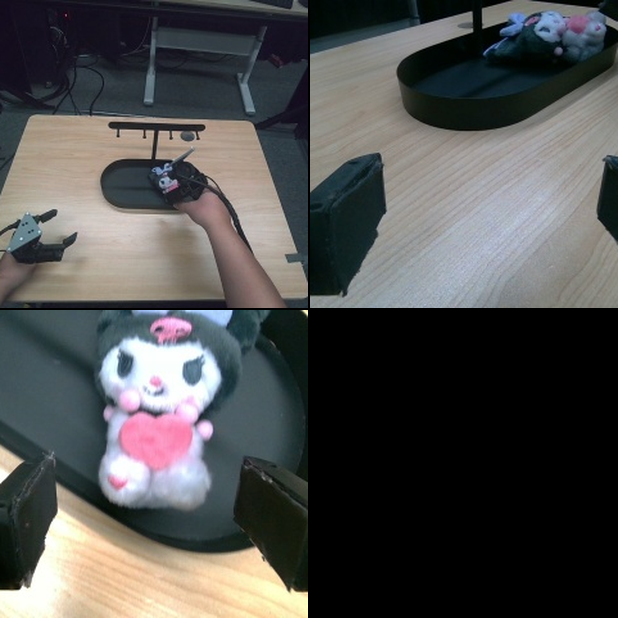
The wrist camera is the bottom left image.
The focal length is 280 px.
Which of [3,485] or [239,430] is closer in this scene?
[3,485]

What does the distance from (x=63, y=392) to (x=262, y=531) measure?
5.08 inches

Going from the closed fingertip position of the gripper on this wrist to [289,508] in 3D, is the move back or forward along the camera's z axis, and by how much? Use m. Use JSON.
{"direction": "back", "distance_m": 0.032}

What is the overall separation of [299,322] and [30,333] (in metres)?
0.157

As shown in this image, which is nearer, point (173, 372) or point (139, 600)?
point (173, 372)

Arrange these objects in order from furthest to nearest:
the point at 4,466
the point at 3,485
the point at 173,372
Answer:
the point at 4,466, the point at 173,372, the point at 3,485

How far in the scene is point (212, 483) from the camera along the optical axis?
17.4 centimetres

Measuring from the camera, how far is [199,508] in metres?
0.172

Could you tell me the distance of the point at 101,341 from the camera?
132 mm

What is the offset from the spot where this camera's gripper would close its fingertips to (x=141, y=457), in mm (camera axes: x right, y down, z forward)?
(-2, -12, 12)

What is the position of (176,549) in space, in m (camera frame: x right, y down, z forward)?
(0.013, 0.052, 0.171)

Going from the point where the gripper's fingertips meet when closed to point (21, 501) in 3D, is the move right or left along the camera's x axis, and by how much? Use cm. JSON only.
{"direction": "left", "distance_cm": 3.0}

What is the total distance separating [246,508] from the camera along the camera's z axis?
0.101 meters

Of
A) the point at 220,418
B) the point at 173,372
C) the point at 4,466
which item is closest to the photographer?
the point at 173,372

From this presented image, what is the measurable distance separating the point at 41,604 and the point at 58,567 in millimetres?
23

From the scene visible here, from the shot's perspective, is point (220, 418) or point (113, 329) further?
point (220, 418)

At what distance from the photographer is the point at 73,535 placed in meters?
0.159

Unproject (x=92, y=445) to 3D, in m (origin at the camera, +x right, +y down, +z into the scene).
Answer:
(-0.036, -0.011, 0.163)

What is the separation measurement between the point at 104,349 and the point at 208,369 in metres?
0.049

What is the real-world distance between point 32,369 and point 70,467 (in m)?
0.063

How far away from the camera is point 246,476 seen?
0.329 ft

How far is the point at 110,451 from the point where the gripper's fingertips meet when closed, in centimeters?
2.6

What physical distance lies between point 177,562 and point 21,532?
12.1 cm

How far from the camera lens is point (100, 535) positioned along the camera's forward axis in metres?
0.162

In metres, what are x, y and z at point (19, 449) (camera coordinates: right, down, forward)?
(-0.078, -0.009, 0.154)

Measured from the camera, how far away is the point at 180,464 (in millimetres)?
126

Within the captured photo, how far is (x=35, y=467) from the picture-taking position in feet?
0.286
